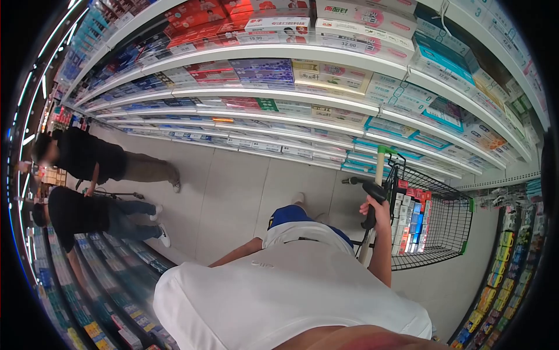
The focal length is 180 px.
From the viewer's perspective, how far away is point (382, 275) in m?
0.40

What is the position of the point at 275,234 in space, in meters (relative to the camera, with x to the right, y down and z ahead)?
(-0.019, 0.207, 0.583)

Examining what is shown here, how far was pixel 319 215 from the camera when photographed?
1.41 meters

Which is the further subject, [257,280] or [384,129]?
[384,129]

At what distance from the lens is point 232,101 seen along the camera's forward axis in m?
0.74

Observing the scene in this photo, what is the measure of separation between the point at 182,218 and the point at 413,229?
197.8cm

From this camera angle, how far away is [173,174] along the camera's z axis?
5.379ft

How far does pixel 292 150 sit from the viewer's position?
129.4cm

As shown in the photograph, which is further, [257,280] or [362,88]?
[362,88]

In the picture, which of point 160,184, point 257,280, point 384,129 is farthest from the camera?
point 160,184

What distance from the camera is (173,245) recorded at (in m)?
1.60

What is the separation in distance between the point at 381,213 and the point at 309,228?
0.759 feet

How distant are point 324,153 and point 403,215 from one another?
64.6 centimetres

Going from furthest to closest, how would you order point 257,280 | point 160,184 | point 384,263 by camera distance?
1. point 160,184
2. point 384,263
3. point 257,280

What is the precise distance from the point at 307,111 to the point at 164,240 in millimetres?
1930

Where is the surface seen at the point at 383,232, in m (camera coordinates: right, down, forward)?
(0.303, 0.176, 0.453)

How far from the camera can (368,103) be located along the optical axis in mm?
509

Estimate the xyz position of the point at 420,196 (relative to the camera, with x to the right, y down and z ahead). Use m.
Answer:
(0.756, 0.125, 0.759)

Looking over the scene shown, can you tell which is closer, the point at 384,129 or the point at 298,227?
the point at 298,227

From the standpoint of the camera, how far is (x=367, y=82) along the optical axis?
1.386 feet

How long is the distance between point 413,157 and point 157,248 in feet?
8.06

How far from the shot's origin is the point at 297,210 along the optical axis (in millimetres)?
803

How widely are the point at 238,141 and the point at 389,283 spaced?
1314 millimetres
